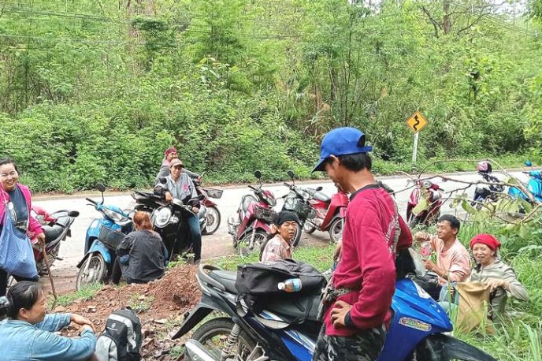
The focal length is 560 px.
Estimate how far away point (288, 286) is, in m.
3.25
